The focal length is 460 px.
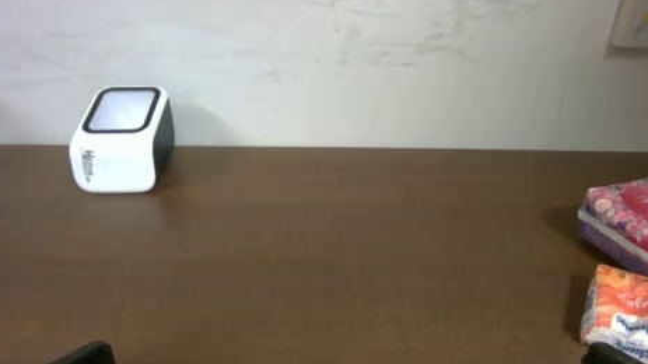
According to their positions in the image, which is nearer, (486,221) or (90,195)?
(486,221)

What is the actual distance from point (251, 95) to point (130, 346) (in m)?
0.38

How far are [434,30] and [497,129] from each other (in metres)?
0.17

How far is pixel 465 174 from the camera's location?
0.57 m

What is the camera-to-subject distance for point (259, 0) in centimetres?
56.4

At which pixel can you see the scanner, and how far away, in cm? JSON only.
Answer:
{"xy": [121, 140], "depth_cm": 50.5}

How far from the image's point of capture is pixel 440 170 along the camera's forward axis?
1.902ft

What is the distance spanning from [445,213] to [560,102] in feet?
0.87

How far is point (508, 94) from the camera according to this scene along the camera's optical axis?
1.982 feet

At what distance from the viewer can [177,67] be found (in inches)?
23.73

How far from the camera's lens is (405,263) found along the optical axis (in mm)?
407

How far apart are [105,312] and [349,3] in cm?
43.0

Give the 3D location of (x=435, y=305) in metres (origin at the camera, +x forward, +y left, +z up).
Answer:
(0.358, -0.090, -0.100)

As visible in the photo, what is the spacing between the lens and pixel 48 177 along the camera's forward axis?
1.855 feet

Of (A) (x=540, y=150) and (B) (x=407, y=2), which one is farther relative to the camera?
(A) (x=540, y=150)

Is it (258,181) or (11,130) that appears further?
(11,130)

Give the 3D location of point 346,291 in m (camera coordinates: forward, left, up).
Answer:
(0.375, -0.019, -0.092)

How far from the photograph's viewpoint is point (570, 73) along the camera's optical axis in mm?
589
